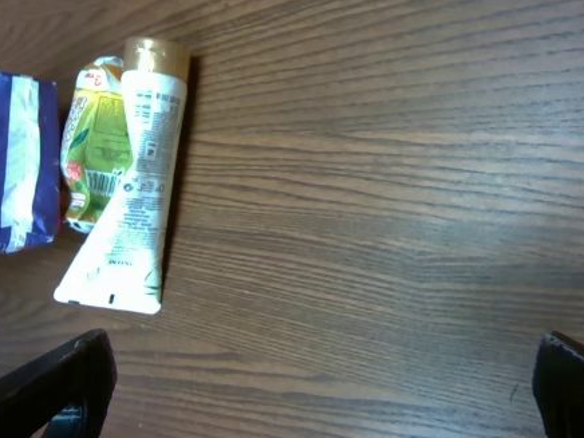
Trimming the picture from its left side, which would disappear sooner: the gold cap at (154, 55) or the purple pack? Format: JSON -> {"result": "the purple pack"}
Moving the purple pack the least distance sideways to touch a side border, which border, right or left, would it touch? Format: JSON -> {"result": "left"}
